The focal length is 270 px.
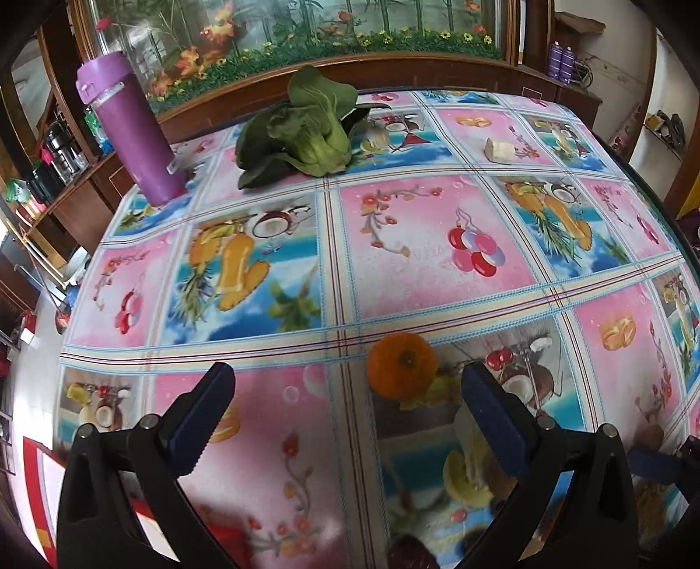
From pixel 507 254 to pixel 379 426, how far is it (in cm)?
14.2

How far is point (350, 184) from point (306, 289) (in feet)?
0.367

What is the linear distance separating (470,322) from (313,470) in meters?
0.118

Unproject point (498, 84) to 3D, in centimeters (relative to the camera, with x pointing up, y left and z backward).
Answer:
(94.3, -69.7, -82.3)

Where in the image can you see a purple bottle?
(131, 131)

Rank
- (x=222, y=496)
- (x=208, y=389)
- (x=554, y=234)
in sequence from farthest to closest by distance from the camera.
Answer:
1. (x=554, y=234)
2. (x=222, y=496)
3. (x=208, y=389)

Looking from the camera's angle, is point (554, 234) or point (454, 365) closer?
point (454, 365)

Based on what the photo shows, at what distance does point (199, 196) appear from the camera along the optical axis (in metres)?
0.257

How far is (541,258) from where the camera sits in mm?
160

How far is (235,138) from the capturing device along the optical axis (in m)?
0.325

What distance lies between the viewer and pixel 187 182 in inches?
11.28

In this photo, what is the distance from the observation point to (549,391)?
11.3 centimetres

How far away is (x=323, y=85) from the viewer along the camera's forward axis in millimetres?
194

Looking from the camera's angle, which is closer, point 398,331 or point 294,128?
point 398,331

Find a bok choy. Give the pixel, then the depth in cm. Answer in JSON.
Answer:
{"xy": [306, 133], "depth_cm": 18.9}

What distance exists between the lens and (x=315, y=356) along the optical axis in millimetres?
145

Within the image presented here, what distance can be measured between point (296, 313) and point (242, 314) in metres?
0.038

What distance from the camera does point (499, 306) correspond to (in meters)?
0.147

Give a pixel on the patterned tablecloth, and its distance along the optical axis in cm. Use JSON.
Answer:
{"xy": [437, 244], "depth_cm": 17.7}

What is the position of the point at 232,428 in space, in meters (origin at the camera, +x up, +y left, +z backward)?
(-0.079, 0.064, -0.126)
